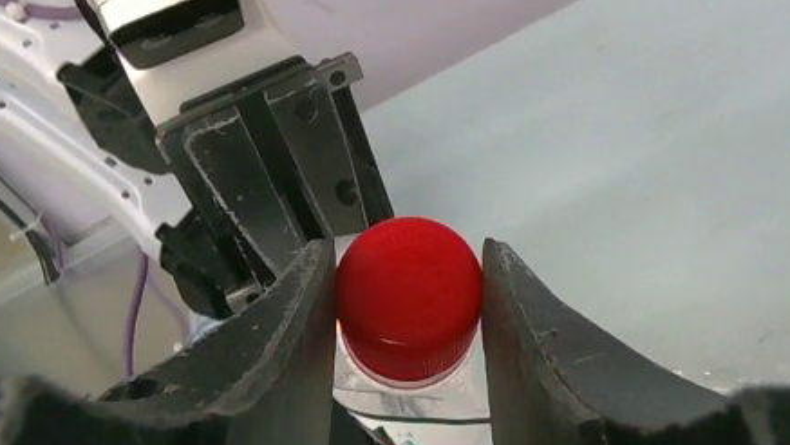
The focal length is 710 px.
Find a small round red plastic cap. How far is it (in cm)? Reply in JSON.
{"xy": [411, 272], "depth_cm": 14.1}
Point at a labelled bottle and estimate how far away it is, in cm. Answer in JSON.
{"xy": [411, 371], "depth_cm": 14.0}
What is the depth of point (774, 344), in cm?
44.8
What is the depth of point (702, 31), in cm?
71.1
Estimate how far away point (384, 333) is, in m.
0.136
